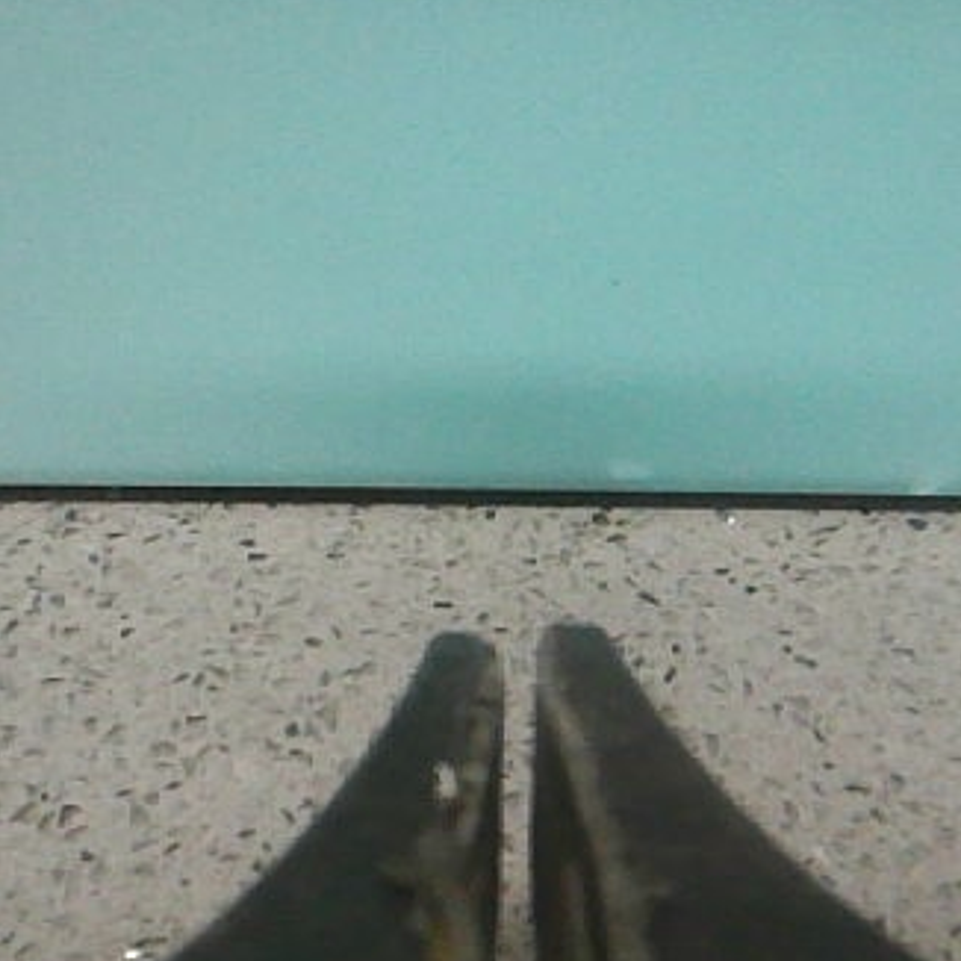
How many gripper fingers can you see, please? Two gripper fingers.
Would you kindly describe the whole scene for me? A dark gripper reaches in from the bottom edge, over a pale, speckled surface. Beyond it, a plain blue-green surface fills the upper part of the view, with a thin dark line where the two surfaces meet.
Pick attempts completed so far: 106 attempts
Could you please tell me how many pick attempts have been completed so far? 106 attempts.
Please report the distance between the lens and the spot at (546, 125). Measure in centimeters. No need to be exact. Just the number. 17
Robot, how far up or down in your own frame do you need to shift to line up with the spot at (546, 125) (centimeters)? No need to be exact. 4 up
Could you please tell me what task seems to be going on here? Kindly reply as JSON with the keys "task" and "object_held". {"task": "unclear; the gripper may be approaching or moving past a surface", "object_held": null}
